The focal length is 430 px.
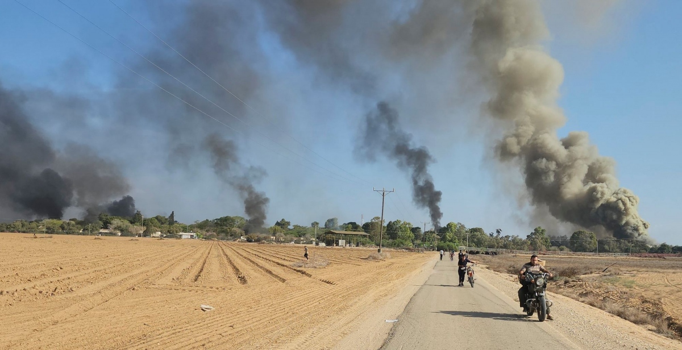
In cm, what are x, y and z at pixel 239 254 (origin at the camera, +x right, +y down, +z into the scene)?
(-1057, 826, 4441)

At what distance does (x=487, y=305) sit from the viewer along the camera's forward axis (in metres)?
12.5

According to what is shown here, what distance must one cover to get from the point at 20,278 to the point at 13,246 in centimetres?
2267

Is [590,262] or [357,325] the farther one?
[590,262]

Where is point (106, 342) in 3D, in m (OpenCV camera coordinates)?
(-3.94, 2.82, 7.16)

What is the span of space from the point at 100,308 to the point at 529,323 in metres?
10.3

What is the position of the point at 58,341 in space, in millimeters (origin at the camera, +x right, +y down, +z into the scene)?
(-4786, 2820, 7230)

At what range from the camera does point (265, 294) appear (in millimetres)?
14258

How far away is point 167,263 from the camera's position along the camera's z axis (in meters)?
27.1

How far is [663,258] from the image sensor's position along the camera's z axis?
7456 centimetres

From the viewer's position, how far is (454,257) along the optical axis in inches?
2950

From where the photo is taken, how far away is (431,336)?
7863 millimetres

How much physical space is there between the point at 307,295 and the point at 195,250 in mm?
36651

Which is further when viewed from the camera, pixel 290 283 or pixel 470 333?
pixel 290 283

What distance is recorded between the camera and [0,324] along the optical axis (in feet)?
27.6

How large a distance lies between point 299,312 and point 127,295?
607cm

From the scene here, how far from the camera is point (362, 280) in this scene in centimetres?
2094

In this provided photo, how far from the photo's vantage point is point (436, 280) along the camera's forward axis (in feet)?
73.6

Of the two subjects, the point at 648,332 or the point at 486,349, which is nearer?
the point at 486,349

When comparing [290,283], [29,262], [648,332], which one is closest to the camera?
[648,332]

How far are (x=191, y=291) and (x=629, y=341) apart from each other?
40.6 feet

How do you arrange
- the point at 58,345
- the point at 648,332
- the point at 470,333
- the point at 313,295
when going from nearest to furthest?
the point at 58,345 → the point at 470,333 → the point at 648,332 → the point at 313,295

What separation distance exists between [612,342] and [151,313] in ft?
32.3
